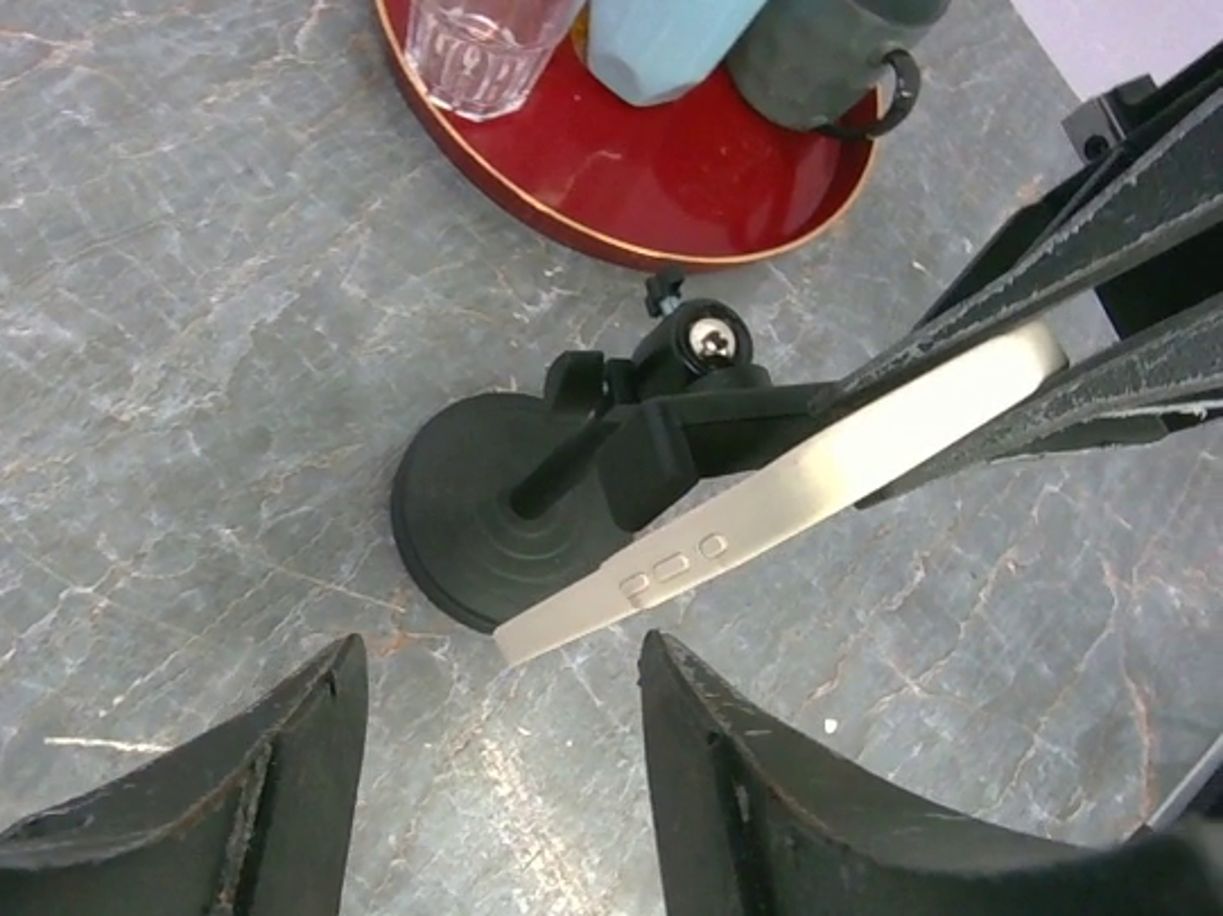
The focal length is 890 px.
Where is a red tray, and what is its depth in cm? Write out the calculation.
Location: (692, 182)
Edge pixels: (412, 109), (849, 207)
Span in pixels = sqrt((849 - 412)**2 + (207 - 109)**2) = 448 px
Physical span ~ 24.1 cm
Distance = focal length * physical span / span in pixels = 890 * 24.1 / 448 = 47.9 cm
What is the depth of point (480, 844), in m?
0.36
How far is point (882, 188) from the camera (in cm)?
53.6
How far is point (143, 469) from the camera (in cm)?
36.1
